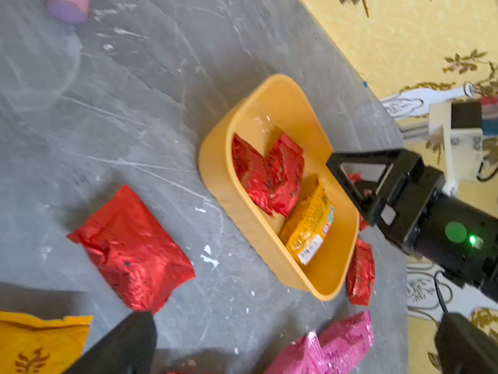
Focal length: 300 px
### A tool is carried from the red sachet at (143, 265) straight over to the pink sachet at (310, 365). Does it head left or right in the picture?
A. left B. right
B.

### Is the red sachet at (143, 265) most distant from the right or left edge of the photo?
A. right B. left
A.

